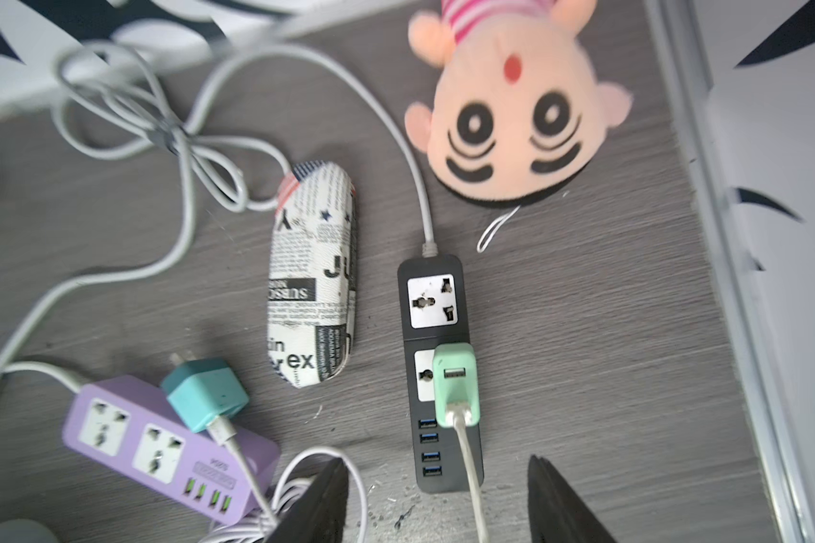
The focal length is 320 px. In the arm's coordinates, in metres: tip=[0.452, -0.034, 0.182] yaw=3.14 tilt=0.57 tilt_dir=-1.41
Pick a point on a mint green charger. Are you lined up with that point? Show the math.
Mint green charger: pixel (452, 392)
Spot straight below the gripper: (460, 405)
Offset right in the image ≈ -0.005 m
Offset up in the image ≈ 0.005 m
Image right, in the arm's axes = (cos(yaw), sin(yaw)) = (cos(3.14), sin(3.14)) = (-1.000, 0.002)
Image up, in the arm's axes = (-sin(yaw), cos(yaw)) = (-0.002, -1.000)
Move = offset right × image right + offset up × image up = -0.005 × (-1.000, 0.002) + 0.005 × (-0.002, -1.000) = (0.005, -0.005) m
Target = tip + move = (0.452, -0.034) + (0.005, -0.005) = (0.457, -0.039) m
Length of the move = √(0.005² + (-0.005)²) = 0.007 m
Lined up (within 0.02 m)? 0.007 < 0.02, so yes
